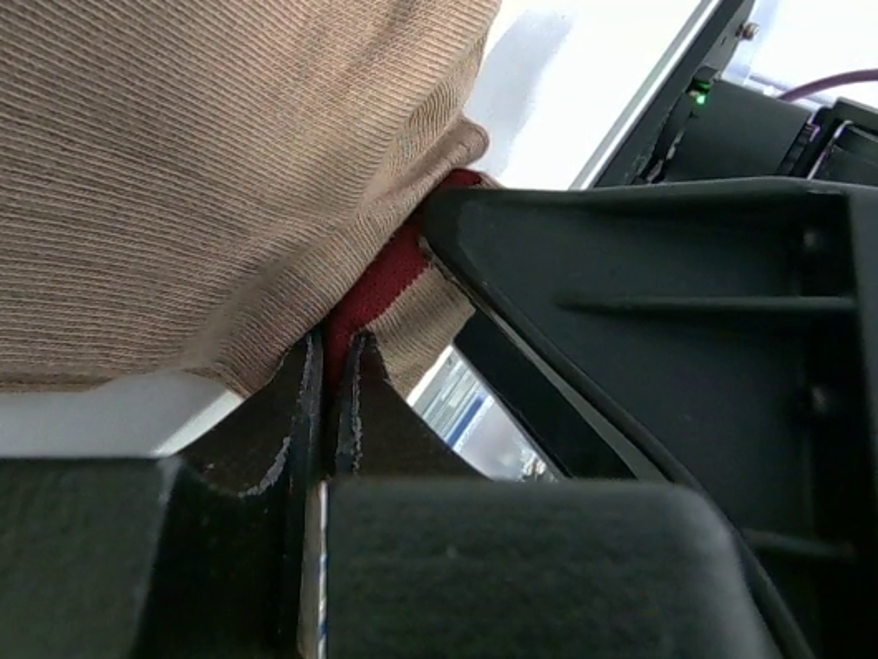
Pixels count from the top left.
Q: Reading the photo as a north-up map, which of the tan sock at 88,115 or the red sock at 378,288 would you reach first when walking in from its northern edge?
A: the tan sock
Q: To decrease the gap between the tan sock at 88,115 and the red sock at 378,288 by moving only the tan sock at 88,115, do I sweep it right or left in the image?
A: right
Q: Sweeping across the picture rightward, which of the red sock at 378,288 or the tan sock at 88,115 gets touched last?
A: the red sock
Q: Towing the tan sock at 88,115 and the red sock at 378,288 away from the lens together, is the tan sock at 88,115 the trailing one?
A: yes
